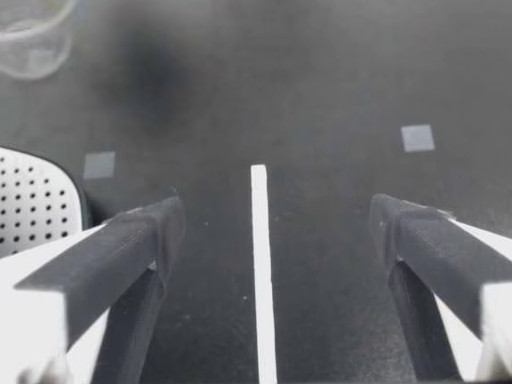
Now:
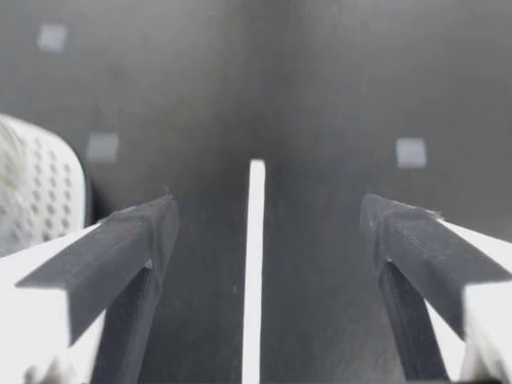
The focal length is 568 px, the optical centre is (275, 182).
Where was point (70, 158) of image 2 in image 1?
[64, 182]
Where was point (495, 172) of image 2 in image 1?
[506, 151]
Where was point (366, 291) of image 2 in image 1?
[381, 287]
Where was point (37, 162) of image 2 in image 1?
[31, 186]
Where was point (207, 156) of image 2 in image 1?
[205, 162]
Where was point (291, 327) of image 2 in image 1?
[305, 332]
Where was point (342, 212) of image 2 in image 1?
[349, 207]
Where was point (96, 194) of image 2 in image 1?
[94, 210]
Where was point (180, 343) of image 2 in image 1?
[193, 358]
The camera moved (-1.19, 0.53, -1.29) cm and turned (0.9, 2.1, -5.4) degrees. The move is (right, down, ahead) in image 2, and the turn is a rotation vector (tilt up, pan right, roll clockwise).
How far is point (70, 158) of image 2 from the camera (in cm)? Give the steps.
In image 1: (64, 182)
Lens distortion: small
With the camera's turn undone = (64, 182) rotated by (-0.9, -2.1, 5.4) degrees = (41, 170)
Shift in x = 41 − 70 = -29 px
Pixels from centre = 41 − 275 = -234 px
Depth = (focal length × move right − pixels from centre × move ahead) ÷ shift = (568 × (-1.19) − (-234) × (-1.29)) ÷ (-29) = (-675.92 − 301.86) ÷ (-29) = -977.78 ÷ (-29) = 33.7 cm
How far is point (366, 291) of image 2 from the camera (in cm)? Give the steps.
In image 1: (381, 287)
Lens distortion: small
With the camera's turn undone = (381, 287) rotated by (-0.9, -2.1, 5.4) degrees = (349, 304)
Shift in x = 349 − 366 = -17 px
Pixels from centre = 349 − 275 = 74 px
Depth = (focal length × move right − pixels from centre × move ahead) ÷ shift = (568 × (-1.19) − 74 × (-1.29)) ÷ (-17) = (-675.92 − (-95.46)) ÷ (-17) = -580.46 ÷ (-17) = 34.1 cm
